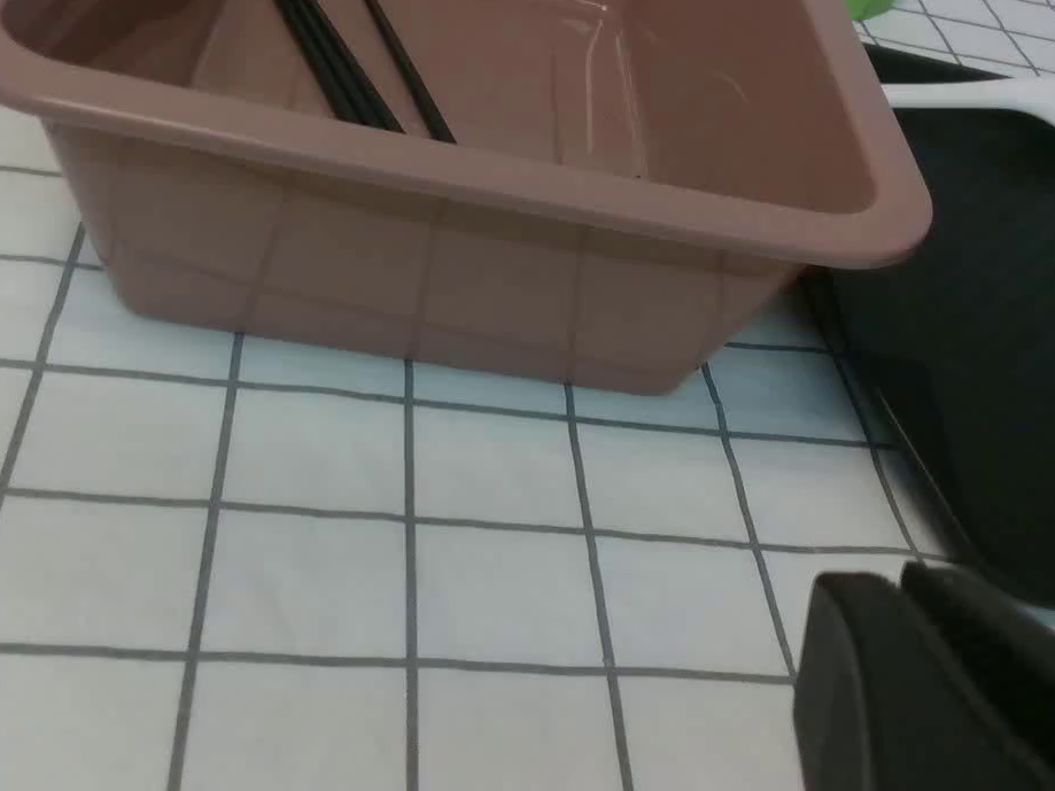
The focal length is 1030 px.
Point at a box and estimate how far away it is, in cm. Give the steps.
Location: (462, 276)
Opposite edges: (67, 179), (922, 179)
Size in pixels = 922 − 67 = 855 px
True size ≈ 20.4 cm
Depth = focal length × true size / size in pixels = 1030 × 20.4 / 855 = 24.6 cm
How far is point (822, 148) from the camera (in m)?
0.283
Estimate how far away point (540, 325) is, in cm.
27.7
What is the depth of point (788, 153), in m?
0.301
